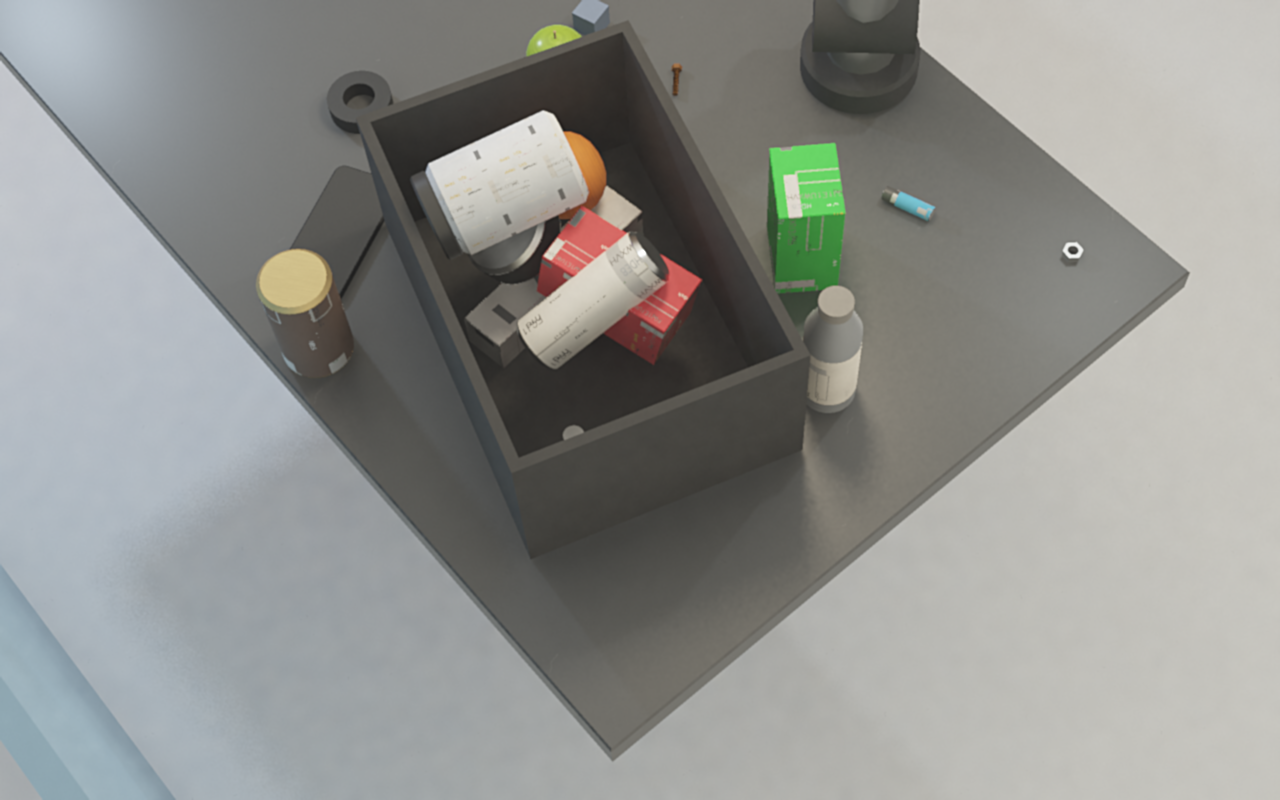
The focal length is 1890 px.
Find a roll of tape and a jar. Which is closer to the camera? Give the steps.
Roll of tape: at (353, 89), depth ≈ 187.4 cm
Jar: at (500, 185), depth ≈ 158.5 cm
Depths: 158.5 < 187.4
Closer: jar
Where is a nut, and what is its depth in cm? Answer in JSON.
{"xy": [1074, 248], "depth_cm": 176.4}
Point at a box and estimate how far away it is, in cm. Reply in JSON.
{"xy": [805, 217], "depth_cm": 164.8}
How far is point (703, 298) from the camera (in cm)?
175.4
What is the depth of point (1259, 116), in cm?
274.3
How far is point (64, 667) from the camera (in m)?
2.019
